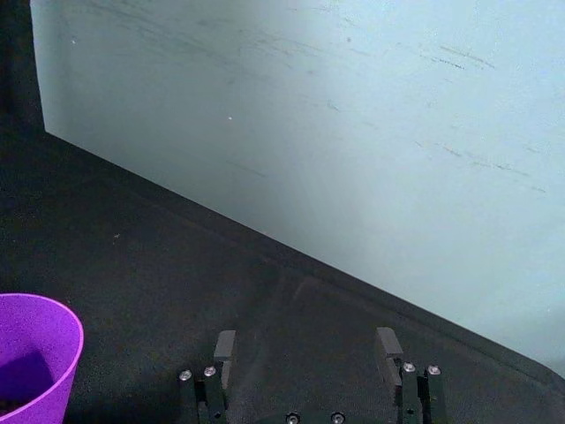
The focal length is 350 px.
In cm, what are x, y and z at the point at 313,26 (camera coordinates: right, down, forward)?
(5.6, -32.9, 61.0)

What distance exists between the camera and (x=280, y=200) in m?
0.754

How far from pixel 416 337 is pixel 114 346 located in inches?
11.23

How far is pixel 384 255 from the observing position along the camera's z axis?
2.385 ft

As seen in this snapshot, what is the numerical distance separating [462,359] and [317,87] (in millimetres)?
496

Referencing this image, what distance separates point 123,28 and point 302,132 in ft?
1.442

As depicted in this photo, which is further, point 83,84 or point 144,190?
point 83,84

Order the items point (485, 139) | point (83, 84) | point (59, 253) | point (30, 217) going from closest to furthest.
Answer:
point (59, 253) < point (30, 217) < point (485, 139) < point (83, 84)

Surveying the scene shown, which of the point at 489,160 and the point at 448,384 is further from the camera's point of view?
the point at 489,160

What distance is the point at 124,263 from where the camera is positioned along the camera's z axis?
0.325 meters

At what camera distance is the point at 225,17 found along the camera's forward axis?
650mm

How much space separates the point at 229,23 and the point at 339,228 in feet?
1.497

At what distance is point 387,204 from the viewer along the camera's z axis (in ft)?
2.248

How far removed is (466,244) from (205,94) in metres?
0.601

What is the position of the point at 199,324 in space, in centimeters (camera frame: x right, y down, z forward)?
(-7.1, 9.6, 29.6)

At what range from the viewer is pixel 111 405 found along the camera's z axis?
0.231 meters

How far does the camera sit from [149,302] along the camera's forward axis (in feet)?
0.983

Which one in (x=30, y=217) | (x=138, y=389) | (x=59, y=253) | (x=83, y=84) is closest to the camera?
(x=138, y=389)

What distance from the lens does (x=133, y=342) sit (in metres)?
0.269

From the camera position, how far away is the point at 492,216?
0.633m

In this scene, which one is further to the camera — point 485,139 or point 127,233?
point 485,139

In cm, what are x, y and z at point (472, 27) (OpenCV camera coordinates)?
(30.0, -29.0, 54.1)

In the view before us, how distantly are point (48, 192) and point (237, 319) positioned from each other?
0.252 meters
